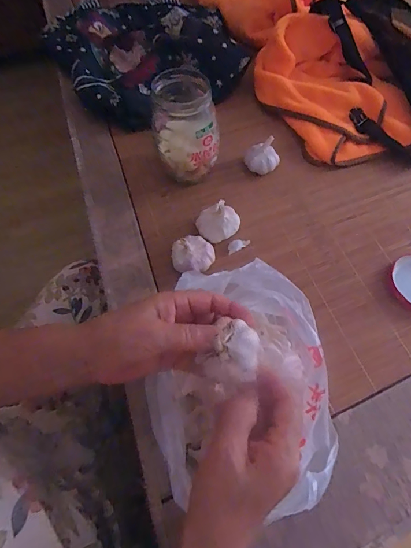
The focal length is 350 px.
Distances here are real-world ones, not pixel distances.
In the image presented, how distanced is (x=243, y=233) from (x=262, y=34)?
0.538m

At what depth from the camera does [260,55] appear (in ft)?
2.080

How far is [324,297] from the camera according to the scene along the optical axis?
0.467 m

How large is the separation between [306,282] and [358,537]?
0.269 meters

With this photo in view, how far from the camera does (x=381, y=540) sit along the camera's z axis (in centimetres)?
35.2

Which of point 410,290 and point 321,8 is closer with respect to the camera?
point 410,290

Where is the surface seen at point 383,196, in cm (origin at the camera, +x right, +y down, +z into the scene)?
(29.7, -13.1, 54.0)

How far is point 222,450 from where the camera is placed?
275 mm

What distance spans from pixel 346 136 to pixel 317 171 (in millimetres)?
94

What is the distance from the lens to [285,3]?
2.248 feet

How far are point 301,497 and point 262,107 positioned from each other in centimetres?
60.5

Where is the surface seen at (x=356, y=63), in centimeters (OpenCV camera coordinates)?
(31.3, -43.8, 64.6)

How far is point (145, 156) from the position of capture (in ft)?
2.010

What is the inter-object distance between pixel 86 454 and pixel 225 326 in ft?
1.084

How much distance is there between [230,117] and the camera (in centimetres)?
64.1

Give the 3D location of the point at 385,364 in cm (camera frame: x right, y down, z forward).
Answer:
(22.2, 10.8, 42.3)

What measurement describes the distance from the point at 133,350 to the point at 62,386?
3.06 inches

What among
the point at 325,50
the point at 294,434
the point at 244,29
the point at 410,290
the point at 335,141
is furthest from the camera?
the point at 244,29

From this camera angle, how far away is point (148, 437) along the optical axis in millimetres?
411

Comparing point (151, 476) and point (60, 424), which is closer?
point (151, 476)

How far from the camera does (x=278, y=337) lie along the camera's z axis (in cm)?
42.0

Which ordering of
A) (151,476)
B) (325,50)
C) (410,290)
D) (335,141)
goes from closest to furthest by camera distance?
(151,476) < (410,290) < (335,141) < (325,50)

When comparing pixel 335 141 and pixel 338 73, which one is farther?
pixel 338 73
